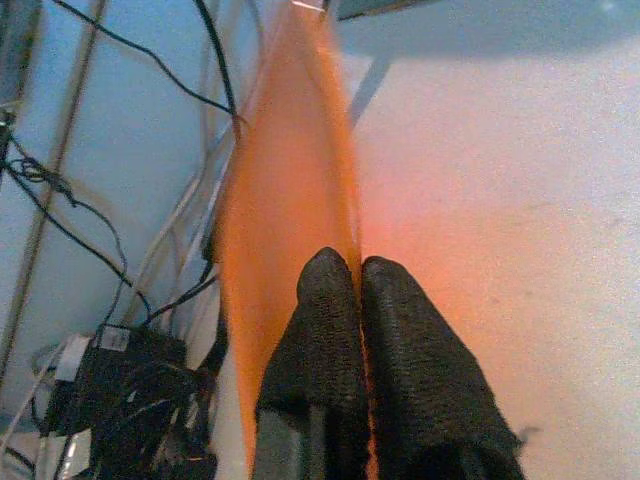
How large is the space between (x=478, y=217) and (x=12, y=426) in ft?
1.956

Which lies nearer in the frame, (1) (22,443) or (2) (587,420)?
(2) (587,420)

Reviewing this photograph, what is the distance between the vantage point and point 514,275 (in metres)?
0.129

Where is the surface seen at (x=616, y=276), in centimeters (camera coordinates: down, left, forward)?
(0.9, -7.7, 10.5)

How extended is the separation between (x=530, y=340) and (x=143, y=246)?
461 mm

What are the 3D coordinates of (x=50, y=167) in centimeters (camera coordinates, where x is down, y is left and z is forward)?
(-7.9, 29.0, 42.0)

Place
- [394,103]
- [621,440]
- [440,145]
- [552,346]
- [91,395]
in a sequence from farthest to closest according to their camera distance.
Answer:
1. [91,395]
2. [394,103]
3. [440,145]
4. [552,346]
5. [621,440]

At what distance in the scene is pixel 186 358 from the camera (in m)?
0.488

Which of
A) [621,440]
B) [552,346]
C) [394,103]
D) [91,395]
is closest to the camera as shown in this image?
[621,440]

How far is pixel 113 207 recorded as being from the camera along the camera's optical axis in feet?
1.491

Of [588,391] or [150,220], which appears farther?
[150,220]

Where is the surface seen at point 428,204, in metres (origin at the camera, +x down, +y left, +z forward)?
(-0.016, -0.045, 0.173)

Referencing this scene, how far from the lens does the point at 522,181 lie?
0.137 m

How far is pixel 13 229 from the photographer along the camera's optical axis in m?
0.429

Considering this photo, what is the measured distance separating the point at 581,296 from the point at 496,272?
0.093ft

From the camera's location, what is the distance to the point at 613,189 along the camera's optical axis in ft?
0.365

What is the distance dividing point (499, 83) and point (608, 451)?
0.429 ft

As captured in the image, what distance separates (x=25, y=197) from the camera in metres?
0.418

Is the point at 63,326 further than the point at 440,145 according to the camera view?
Yes

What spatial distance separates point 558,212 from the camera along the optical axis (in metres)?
0.123

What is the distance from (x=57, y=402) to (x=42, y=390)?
0.262 ft

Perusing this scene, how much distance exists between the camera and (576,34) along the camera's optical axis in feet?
0.444

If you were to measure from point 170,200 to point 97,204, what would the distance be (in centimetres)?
7.8
